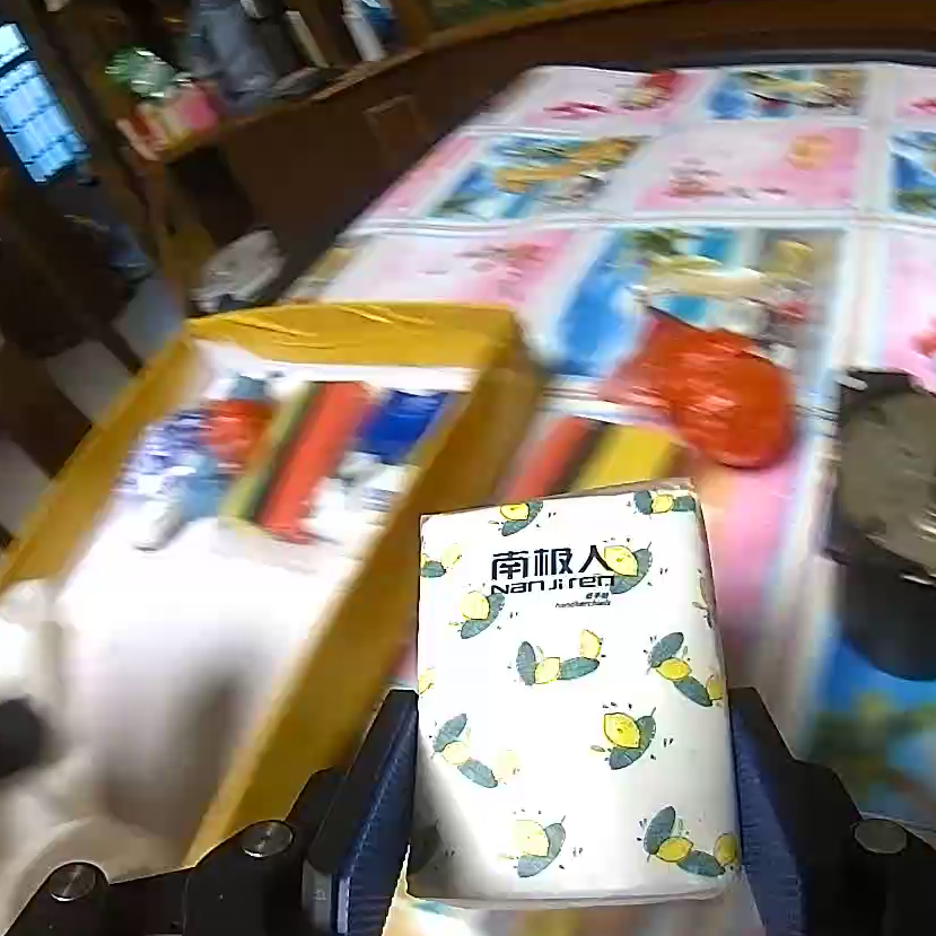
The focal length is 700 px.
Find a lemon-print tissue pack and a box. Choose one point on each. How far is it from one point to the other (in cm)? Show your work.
Lemon-print tissue pack: at (573, 691), depth ≈ 10.8 cm
Box: at (359, 330), depth ≈ 30.6 cm
Gap in the image plane ≈ 15.5 cm
Depth gap = 30.6 - 10.8 = 19.8 cm
Straight-line distance = √(gap in the image plane² + depth gap²) = √(15.5² + 19.8²) = 25.1 cm
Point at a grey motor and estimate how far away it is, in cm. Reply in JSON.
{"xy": [934, 532], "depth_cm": 13.7}
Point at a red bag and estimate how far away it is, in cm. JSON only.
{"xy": [707, 397], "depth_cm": 21.6}
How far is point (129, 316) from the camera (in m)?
2.819
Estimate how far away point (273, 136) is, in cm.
132.3
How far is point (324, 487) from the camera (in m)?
0.251
